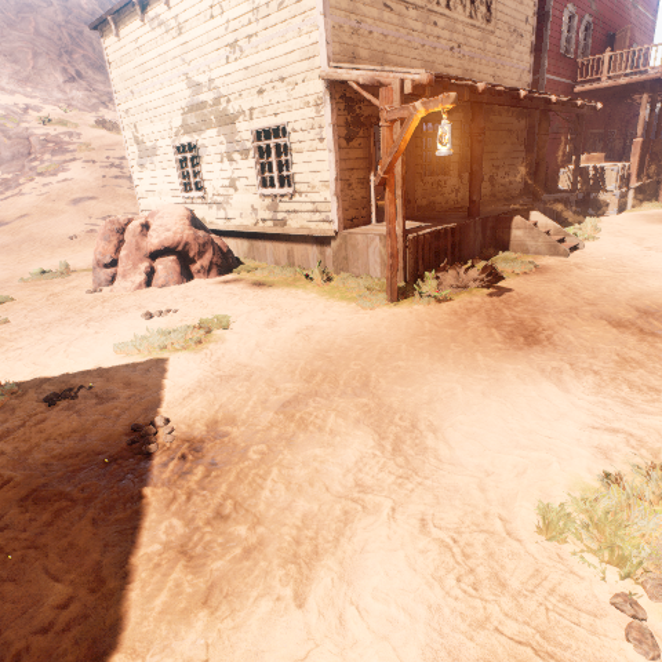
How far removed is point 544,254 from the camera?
1074 cm

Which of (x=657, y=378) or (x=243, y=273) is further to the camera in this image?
(x=243, y=273)

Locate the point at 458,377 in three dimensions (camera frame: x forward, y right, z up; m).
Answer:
(4.94, 1.45, -0.53)

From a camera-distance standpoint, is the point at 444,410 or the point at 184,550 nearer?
the point at 184,550

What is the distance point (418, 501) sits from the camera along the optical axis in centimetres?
313

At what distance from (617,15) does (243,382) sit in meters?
26.0

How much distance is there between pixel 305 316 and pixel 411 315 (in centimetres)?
179

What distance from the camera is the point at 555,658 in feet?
6.62

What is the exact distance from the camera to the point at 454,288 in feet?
26.8

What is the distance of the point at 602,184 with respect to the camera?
658 inches

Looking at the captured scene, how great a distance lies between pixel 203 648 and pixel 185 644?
0.33 feet

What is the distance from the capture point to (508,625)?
85.6 inches

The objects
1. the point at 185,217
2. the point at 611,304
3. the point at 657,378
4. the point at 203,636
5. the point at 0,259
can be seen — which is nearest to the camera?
the point at 203,636

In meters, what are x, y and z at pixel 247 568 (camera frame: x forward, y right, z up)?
(2.70, -0.51, -1.48)

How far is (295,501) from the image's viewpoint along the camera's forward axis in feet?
10.7

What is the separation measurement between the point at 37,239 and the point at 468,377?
65.3 feet

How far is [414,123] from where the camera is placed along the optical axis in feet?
20.3

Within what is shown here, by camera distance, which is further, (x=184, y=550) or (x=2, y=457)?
(x=2, y=457)

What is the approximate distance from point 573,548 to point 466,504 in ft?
2.25

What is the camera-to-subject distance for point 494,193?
49.3 ft

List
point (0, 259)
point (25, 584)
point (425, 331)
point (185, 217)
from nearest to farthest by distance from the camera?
point (25, 584) < point (425, 331) < point (185, 217) < point (0, 259)

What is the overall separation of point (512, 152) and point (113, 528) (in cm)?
1643

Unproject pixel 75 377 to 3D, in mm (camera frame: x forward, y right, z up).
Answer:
(5812, -3324, -614)
